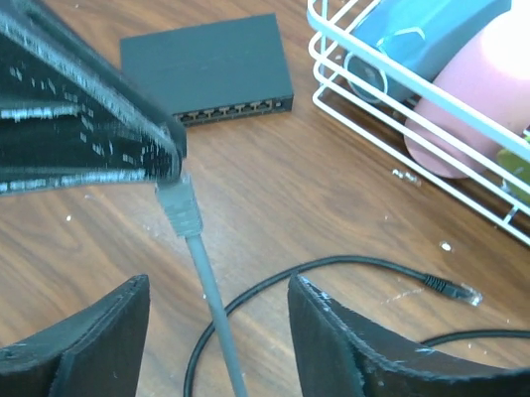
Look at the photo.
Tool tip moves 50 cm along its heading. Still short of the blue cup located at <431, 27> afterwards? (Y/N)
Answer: N
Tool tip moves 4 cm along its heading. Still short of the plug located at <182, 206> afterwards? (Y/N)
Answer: N
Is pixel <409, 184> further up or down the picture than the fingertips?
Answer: up
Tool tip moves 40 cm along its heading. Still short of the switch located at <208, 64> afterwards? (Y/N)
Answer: N
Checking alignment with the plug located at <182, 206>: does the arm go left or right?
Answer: left
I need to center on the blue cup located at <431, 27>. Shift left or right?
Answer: right
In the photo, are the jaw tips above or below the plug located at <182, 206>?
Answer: below
